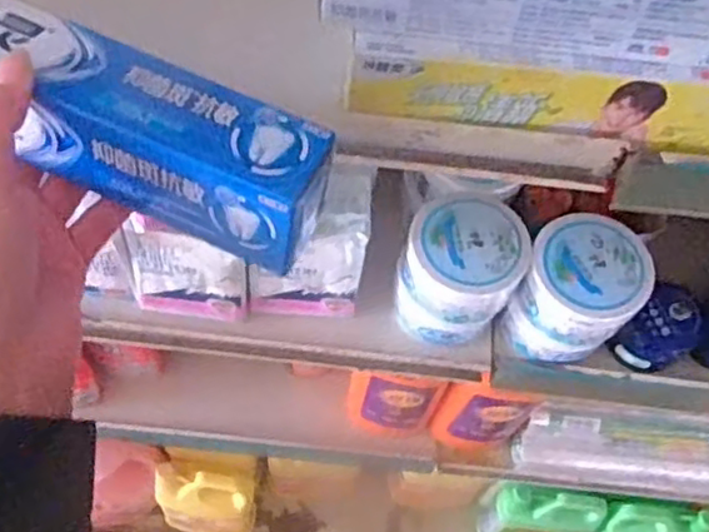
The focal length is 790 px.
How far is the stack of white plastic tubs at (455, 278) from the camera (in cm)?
66.5
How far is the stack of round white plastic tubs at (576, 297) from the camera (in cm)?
66.3
